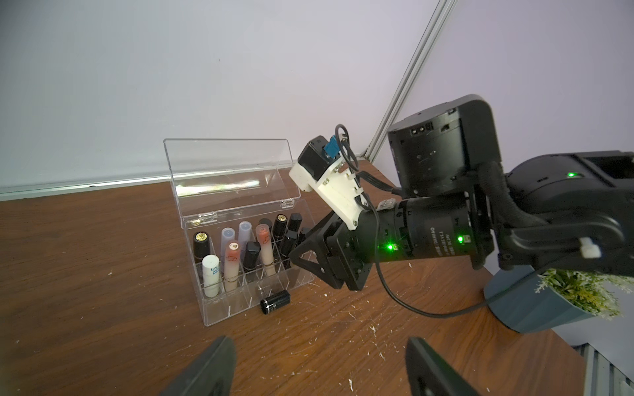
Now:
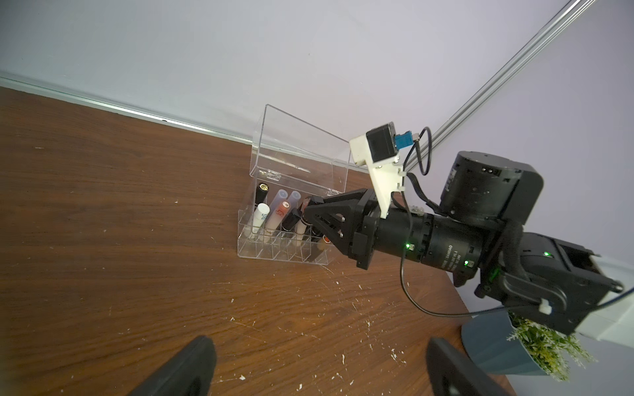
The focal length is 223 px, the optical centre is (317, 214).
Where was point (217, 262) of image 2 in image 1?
[171, 326]
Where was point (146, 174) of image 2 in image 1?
[69, 254]
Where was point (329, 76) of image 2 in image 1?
[255, 75]
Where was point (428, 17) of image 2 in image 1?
out of view
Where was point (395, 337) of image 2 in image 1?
[409, 332]
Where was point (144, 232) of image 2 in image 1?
[71, 324]
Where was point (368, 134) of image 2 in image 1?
moved
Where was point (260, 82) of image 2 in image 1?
[180, 108]
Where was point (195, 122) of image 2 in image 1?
[126, 175]
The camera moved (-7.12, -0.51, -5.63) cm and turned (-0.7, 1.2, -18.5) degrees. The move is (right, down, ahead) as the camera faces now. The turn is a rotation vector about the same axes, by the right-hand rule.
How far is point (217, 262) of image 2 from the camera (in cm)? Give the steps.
Same point in image 1: (171, 326)
Lens distortion: small, but non-square pixels can throw off triangulation
Estimated depth: about 33.3 cm
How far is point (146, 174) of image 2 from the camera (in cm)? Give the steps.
Same point in image 1: (69, 254)
Lens distortion: small
Without the rotation = (69, 254) rotated by (0.7, -1.2, 18.5) degrees = (59, 169)
Parallax in x = 59 - 146 = -87 px
Pixels from centre = 59 - 317 = -258 px
Depth = (focal length * move right - pixels from centre * move ahead) / parallax = (223 * (-7.12) - (-258) * (-5.63)) / (-87) = (-1587.76 - 1452.54) / (-87) = -3040.3 / (-87) = 34.9 cm
